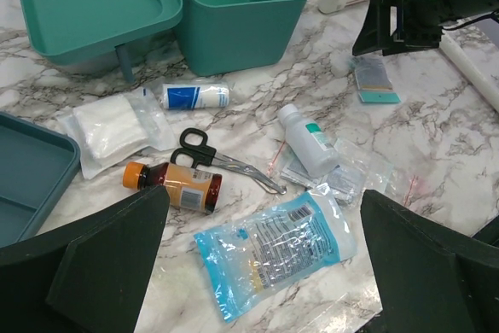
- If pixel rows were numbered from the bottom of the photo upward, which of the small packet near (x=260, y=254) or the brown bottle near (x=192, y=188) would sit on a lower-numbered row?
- The small packet.
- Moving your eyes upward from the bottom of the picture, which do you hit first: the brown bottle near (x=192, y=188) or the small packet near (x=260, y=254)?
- The small packet.
